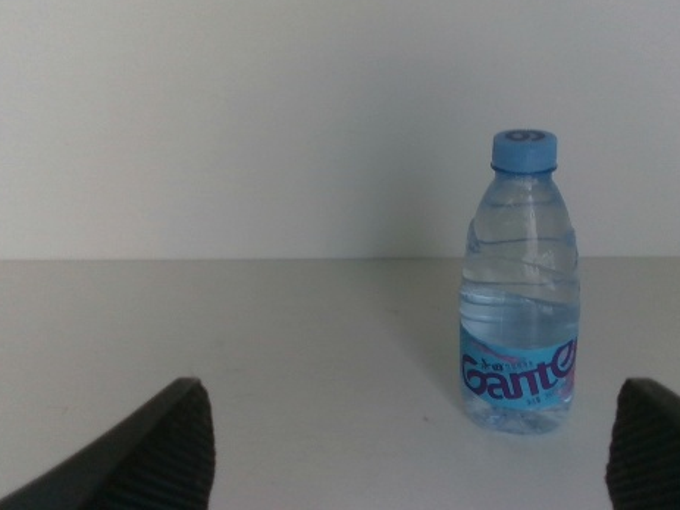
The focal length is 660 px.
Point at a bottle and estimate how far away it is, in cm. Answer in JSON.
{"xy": [520, 290], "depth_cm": 33.6}
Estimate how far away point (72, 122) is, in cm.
55.8
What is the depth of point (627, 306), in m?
0.496
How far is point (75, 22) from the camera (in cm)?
52.0
